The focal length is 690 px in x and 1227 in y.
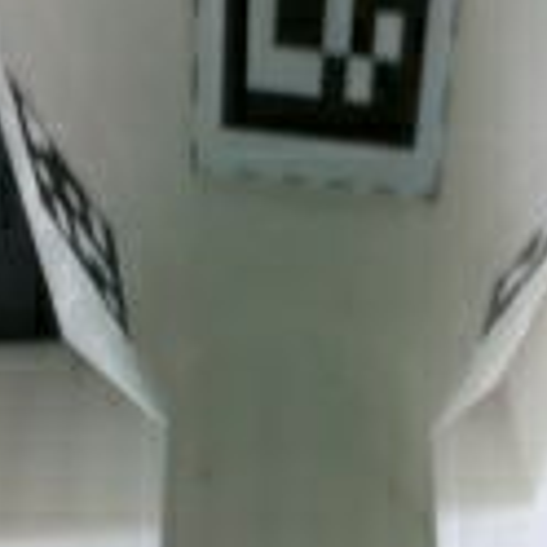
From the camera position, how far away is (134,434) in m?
0.139

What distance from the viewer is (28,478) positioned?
13.3 cm

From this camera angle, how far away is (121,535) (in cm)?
13.0

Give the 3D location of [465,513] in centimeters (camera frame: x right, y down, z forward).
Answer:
(3.7, 2.6, 13.4)

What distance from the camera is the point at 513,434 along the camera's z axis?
0.139 metres

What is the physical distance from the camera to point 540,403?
5.10 inches

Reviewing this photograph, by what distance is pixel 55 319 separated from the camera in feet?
0.483

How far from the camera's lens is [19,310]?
14.6 centimetres

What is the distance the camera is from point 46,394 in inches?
5.60

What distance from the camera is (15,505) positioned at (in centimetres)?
13.0
